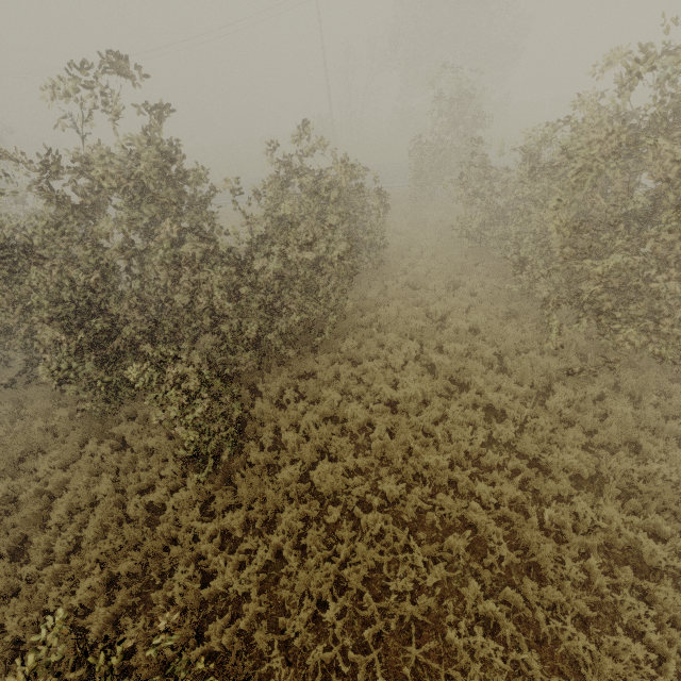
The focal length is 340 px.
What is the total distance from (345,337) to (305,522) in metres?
5.84

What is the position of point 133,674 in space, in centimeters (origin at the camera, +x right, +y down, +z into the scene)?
(-331, 534, 545)

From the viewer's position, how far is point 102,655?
2.57 metres

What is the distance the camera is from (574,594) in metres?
5.36

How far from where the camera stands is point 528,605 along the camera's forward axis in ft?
17.9

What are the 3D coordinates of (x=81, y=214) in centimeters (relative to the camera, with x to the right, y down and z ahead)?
(-570, -278, 750)

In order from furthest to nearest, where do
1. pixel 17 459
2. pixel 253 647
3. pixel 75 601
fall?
pixel 17 459
pixel 75 601
pixel 253 647

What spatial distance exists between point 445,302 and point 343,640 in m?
9.01

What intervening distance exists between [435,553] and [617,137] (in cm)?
801

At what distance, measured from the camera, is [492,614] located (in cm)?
521

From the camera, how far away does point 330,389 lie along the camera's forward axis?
882cm

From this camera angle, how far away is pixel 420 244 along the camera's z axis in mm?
15820

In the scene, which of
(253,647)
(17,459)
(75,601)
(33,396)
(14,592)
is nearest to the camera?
(253,647)

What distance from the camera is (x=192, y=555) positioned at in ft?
21.6

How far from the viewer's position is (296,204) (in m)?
8.31

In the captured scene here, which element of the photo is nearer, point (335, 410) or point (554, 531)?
point (554, 531)

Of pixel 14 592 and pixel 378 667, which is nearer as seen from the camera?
pixel 378 667

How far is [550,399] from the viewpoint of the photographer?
791cm

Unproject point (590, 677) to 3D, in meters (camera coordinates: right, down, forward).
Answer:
(3.27, 4.41, 4.46)

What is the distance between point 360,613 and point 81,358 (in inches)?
313

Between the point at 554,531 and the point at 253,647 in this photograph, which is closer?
the point at 253,647

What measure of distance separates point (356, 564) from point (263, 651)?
1.92 m

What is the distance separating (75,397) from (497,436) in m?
12.5
